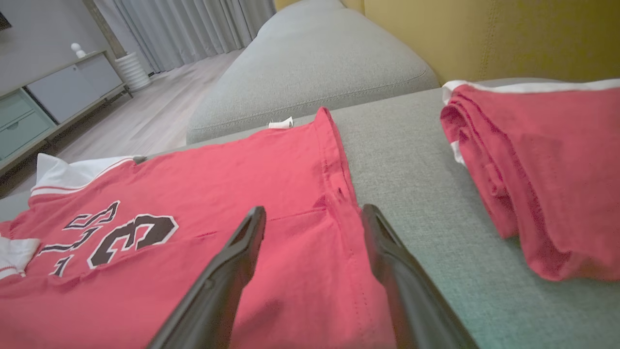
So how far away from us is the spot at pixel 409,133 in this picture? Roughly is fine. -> 23 cm
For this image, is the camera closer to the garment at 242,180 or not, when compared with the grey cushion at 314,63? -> yes
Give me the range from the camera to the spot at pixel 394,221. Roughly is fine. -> 15 cm
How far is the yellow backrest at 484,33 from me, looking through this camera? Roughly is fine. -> 36 cm
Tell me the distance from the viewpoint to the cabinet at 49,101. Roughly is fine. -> 169 cm
